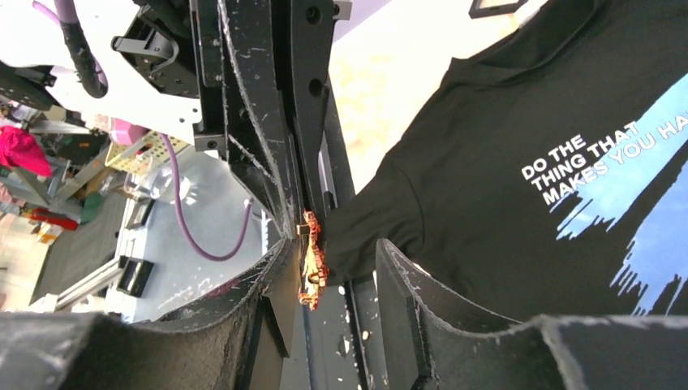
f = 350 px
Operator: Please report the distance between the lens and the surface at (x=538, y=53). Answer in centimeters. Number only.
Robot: 38.2
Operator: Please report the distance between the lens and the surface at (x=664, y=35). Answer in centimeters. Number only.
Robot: 32.5
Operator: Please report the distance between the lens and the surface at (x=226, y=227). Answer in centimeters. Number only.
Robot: 59.9
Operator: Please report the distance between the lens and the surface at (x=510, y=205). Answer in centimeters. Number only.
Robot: 34.8
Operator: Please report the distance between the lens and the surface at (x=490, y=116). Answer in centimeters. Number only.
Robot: 39.5
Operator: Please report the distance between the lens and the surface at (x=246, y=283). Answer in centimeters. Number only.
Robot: 9.4
